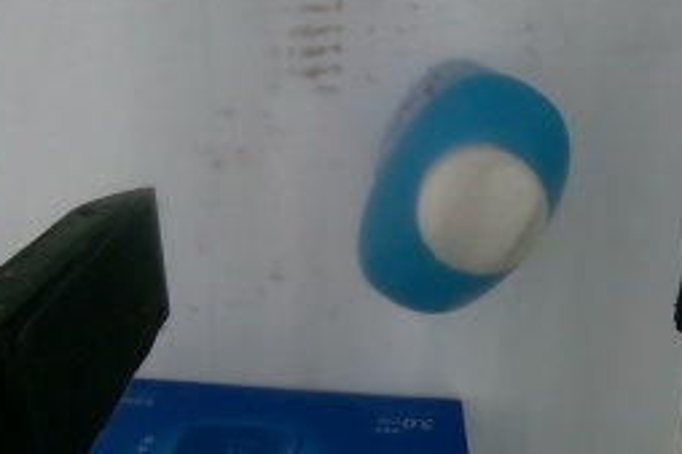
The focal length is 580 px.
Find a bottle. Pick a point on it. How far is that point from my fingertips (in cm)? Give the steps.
Where the fingertips would meet: pixel (412, 210), depth ~ 11.2 cm
Bottle: pixel (463, 186), depth ~ 14.5 cm
Forward = object depth - fingertip depth = 14.5 - 11.2 = 3.3 cm
Right of the fingertips ~ 1.6 cm
Down from the fingertips ~ -0.4 cm
Straight-line distance = sqrt(forward**2 + right**2 + down**2) = sqrt(3.3**2 + 1.6**2 + (-0.4)**2) = 3.7 cm
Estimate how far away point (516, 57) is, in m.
0.329
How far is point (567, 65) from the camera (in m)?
0.328
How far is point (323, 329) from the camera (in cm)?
35.9
